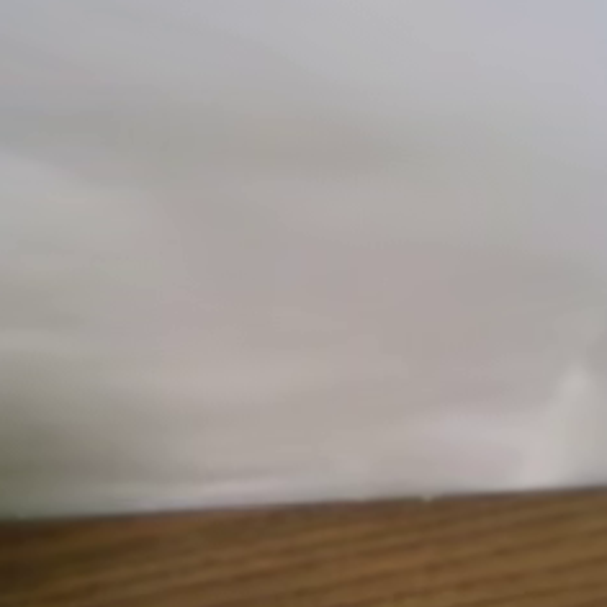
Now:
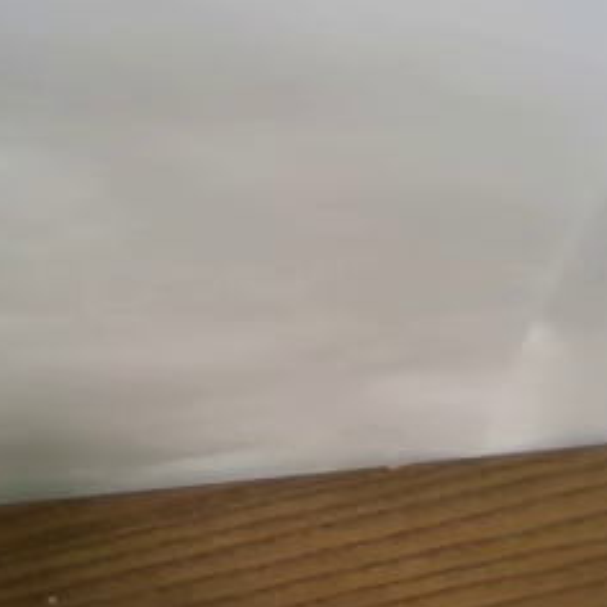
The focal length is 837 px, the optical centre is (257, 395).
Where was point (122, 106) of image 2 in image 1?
[204, 152]
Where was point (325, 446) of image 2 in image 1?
[363, 476]
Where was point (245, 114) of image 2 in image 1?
[319, 164]
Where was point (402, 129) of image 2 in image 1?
[465, 184]
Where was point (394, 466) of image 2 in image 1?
[427, 498]
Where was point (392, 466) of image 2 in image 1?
[425, 498]
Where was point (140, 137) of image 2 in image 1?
[218, 181]
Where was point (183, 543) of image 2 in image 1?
[224, 565]
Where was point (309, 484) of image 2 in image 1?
[346, 512]
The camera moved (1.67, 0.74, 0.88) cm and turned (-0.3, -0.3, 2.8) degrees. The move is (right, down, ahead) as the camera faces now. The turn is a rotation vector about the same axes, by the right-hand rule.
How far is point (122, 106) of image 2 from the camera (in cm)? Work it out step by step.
Same point in image 1: (204, 152)
Lens distortion: small
Without the rotation = (204, 152) rotated by (0.3, 0.3, -2.8) degrees = (196, 150)
Parallax in x = 196 - 122 = 74 px
Pixels from centre = 196 - 257 = -61 px
Depth = (focal length * move right - pixels from centre * move ahead) / parallax = (837 * 1.67 - (-61) * 0.88) / 74 = (1397.79 - (-53.68)) / 74 = 1451.47 / 74 = 19.6 cm
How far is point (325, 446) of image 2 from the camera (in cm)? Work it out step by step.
Same point in image 1: (363, 476)
Lens distortion: small
Without the rotation = (363, 476) rotated by (0.3, 0.3, -2.8) degrees = (371, 466)
Parallax in x = 371 - 325 = 46 px
Pixels from centre = 371 - 257 = 114 px
Depth = (focal length * move right - pixels from centre * move ahead) / parallax = (837 * 1.67 - 114 * 0.88) / 46 = (1397.79 - 100.32) / 46 = 1297.47 / 46 = 28.2 cm
